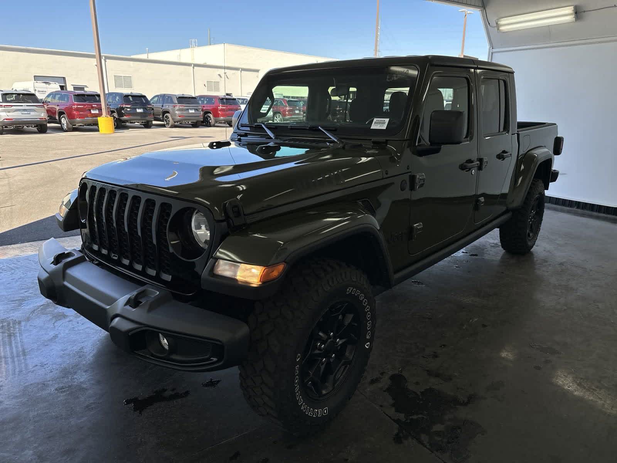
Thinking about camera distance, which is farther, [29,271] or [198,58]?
[198,58]

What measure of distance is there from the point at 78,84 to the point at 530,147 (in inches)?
1266

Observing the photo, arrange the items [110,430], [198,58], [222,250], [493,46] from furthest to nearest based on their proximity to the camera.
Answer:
1. [198,58]
2. [493,46]
3. [110,430]
4. [222,250]

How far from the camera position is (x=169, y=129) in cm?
1980

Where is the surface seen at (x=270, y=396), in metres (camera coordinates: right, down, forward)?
(-0.16, 0.68, 1.88)

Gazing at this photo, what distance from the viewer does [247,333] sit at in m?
1.75

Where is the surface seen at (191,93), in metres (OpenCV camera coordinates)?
(-9.38, -11.12, 36.28)

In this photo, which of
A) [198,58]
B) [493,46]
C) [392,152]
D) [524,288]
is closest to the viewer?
[392,152]

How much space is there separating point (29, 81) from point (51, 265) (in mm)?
28353

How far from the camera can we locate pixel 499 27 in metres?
7.34

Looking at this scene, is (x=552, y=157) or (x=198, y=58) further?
(x=198, y=58)

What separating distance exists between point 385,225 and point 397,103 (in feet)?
2.49

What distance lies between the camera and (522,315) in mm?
3414

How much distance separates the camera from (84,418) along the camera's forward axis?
224 cm

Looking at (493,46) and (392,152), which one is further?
(493,46)

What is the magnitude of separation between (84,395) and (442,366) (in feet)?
6.68

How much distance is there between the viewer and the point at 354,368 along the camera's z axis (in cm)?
231

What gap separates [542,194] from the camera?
4656 mm

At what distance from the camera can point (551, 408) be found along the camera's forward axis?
7.75 feet

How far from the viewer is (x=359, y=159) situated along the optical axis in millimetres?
2400

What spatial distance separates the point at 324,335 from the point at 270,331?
0.35 metres

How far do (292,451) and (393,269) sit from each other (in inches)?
44.3

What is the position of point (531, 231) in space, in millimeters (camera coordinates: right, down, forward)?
(2357, 2, 4773)
